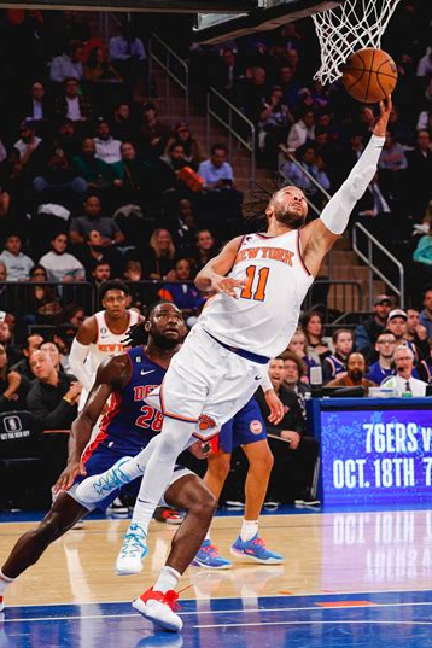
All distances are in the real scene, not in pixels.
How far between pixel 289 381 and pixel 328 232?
5.90 metres

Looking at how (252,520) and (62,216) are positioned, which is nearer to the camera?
(252,520)

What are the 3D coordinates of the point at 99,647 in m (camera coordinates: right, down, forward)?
(-0.55, 1.52, 6.64)

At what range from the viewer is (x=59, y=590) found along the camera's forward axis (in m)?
8.34

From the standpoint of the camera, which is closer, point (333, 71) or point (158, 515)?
point (333, 71)

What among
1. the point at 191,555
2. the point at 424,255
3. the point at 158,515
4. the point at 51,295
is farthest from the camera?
the point at 424,255

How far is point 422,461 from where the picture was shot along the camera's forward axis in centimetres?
1345

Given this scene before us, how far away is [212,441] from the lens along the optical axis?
9735mm

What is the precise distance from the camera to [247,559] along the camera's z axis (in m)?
9.76

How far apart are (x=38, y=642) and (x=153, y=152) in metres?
11.9

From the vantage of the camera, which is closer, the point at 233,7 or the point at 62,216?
the point at 233,7

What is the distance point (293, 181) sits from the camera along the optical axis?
19328 millimetres

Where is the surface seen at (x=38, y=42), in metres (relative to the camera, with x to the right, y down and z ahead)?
(-2.31, -3.64, 18.29)

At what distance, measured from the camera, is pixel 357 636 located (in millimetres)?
6965

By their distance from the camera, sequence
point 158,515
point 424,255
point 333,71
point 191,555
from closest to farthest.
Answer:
1. point 191,555
2. point 333,71
3. point 158,515
4. point 424,255

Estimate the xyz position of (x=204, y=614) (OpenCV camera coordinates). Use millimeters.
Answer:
(-62, 1561, 7605)

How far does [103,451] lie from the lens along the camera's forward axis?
7.85m

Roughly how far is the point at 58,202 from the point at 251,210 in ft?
26.4

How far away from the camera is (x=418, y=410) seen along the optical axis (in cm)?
1339

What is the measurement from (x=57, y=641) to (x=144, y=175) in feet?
37.0

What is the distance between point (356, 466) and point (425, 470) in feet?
2.42

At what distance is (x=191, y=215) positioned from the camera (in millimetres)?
17160

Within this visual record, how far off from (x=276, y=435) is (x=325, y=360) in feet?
6.09
